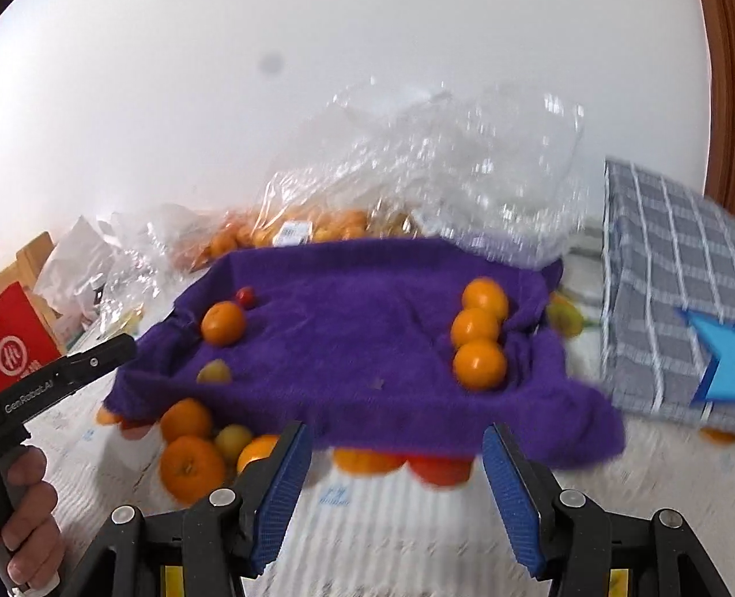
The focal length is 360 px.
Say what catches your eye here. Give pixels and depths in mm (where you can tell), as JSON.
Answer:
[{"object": "purple towel", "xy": [368, 349], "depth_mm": 268}, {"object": "small red fruit", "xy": [245, 296], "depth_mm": 342}, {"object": "clear plastic bag", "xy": [448, 165]}, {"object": "yellowish fruit", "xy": [215, 372], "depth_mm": 241}]

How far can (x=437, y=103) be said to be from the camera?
1.369 feet

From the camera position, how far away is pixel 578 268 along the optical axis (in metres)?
0.319

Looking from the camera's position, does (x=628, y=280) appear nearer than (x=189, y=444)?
No

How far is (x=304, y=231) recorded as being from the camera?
1.442 feet

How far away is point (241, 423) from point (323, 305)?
147 mm

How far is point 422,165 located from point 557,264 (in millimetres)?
193

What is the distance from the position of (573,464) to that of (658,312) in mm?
162

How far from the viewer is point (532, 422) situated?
0.157 meters

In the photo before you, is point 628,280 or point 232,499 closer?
point 232,499

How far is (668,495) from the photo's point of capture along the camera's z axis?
0.120 metres

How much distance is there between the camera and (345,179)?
0.451 meters

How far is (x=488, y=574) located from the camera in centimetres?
12.1

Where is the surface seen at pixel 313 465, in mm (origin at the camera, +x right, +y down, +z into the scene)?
(-34, 99, 195)

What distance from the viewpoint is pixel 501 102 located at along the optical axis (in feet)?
0.795

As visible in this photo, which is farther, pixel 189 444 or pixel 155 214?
pixel 155 214

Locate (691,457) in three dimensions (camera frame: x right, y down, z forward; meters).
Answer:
(0.196, 0.091, 0.131)

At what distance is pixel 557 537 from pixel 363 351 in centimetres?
21.6
